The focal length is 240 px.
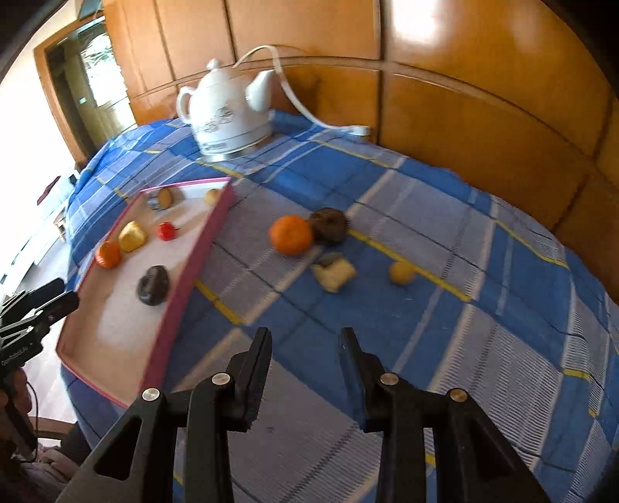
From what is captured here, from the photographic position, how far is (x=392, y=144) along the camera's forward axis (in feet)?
1.26

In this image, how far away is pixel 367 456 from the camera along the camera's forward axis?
139 mm

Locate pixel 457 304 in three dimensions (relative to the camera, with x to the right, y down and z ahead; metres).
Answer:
(0.155, 0.035, 0.205)

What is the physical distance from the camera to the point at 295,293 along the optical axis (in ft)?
0.75

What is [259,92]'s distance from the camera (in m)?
0.31

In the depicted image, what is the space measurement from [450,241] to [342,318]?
0.546 feet

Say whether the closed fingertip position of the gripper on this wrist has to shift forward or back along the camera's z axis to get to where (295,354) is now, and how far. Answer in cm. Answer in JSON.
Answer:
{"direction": "forward", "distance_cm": 6.5}

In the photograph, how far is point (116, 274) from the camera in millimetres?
256

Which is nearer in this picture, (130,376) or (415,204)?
(130,376)

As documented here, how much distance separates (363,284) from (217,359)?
15.5cm

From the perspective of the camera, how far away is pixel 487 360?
168 mm

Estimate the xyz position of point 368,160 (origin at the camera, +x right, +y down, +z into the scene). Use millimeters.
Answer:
(104, -178, 348)

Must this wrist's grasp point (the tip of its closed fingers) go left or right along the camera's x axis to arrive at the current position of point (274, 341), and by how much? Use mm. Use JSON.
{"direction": "left", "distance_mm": 28}

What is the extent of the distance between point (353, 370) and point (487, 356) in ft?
0.61

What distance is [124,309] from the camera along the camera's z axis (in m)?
0.22

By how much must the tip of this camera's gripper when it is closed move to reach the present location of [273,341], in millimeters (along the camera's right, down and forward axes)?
(-28, 26, 73)

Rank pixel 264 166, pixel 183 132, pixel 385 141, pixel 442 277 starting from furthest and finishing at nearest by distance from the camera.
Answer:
pixel 183 132 > pixel 385 141 > pixel 264 166 > pixel 442 277

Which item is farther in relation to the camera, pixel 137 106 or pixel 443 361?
pixel 137 106

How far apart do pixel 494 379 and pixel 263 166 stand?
0.42 m

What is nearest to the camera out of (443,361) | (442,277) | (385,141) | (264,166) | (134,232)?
(443,361)

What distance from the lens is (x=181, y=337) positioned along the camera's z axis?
0.670 feet

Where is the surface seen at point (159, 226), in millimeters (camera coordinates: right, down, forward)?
(-189, -56, 265)

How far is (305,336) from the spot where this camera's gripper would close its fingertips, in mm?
77

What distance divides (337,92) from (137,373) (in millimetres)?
537

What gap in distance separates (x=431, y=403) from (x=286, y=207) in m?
0.27

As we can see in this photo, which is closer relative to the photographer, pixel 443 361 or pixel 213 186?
pixel 443 361

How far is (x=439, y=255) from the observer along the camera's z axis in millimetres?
238
